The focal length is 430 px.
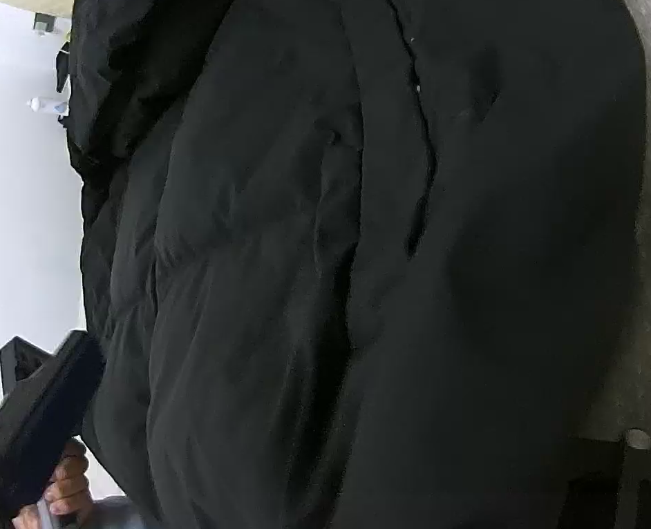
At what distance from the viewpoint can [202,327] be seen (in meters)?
0.204

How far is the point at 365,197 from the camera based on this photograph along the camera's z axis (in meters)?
0.146

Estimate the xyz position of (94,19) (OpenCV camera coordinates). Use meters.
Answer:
(-0.177, -0.193, 0.257)

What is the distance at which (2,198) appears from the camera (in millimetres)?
1259

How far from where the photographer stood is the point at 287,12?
7.81 inches

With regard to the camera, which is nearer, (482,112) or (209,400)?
(482,112)

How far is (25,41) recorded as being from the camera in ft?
4.093

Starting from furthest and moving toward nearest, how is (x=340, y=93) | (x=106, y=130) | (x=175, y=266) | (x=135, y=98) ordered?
(x=106, y=130) > (x=135, y=98) > (x=175, y=266) > (x=340, y=93)

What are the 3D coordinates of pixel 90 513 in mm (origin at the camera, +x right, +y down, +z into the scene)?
(-228, 273, 341)

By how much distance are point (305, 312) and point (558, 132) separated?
0.105 m

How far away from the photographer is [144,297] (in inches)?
11.57

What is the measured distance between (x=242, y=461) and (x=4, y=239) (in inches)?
62.05

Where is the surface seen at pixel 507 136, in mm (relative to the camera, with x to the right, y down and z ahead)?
(54, -35, 111)

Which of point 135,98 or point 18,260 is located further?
point 18,260

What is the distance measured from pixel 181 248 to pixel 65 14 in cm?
142.1

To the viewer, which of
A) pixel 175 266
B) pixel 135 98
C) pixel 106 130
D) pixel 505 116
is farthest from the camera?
pixel 106 130

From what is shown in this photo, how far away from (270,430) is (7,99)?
1900 mm

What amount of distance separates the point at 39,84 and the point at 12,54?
0.196 metres

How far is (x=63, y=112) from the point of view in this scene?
123.3 centimetres

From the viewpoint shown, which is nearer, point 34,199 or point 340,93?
point 340,93

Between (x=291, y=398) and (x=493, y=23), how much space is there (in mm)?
149

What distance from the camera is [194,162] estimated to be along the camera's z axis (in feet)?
0.791

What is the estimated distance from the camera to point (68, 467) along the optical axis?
0.336 meters
